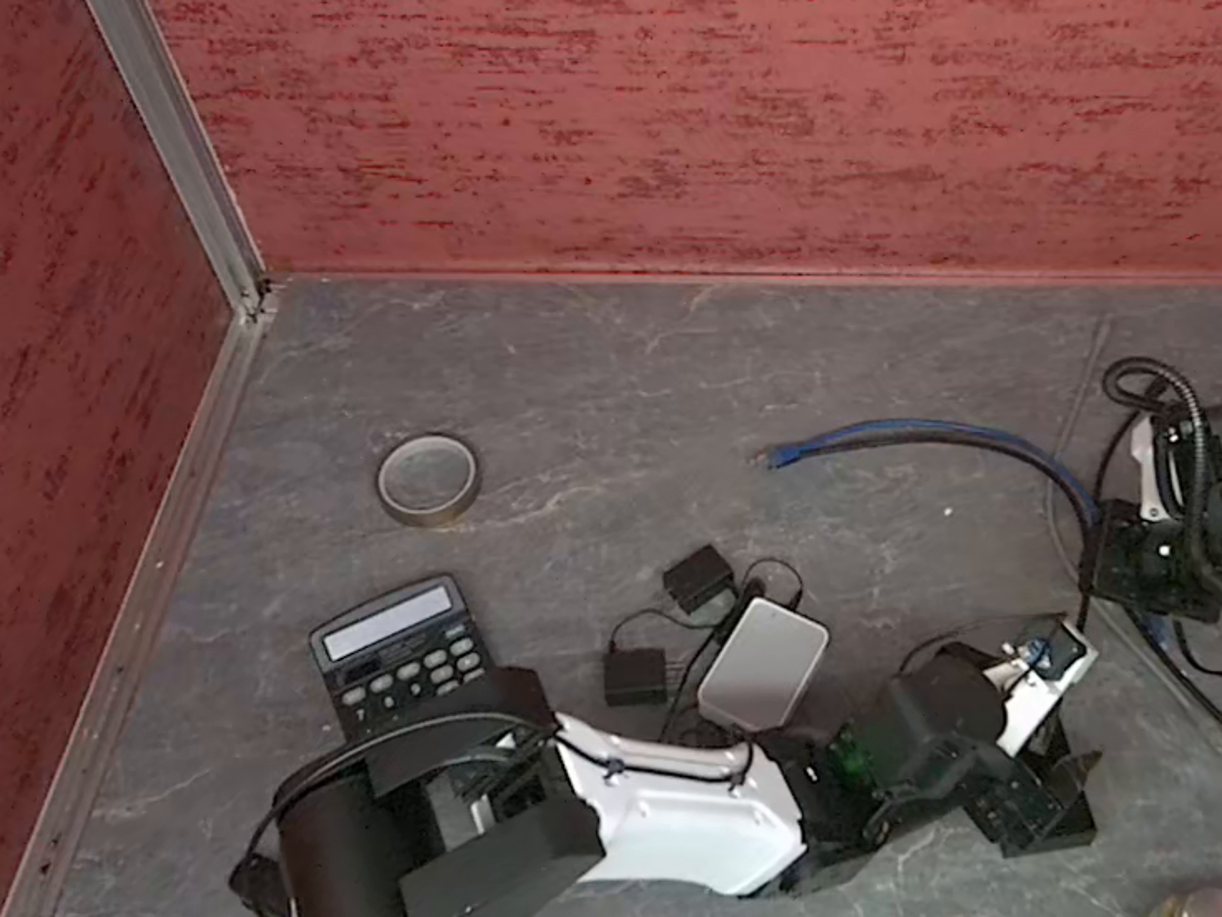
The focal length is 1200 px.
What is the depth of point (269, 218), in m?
1.217
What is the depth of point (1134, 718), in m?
0.940
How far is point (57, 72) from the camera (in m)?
0.955
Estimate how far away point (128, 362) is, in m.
1.062
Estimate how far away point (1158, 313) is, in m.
1.224
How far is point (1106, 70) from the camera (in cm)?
107.0
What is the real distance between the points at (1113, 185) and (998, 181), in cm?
11.4
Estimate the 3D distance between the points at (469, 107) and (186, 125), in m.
0.260
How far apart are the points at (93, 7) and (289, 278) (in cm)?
33.1
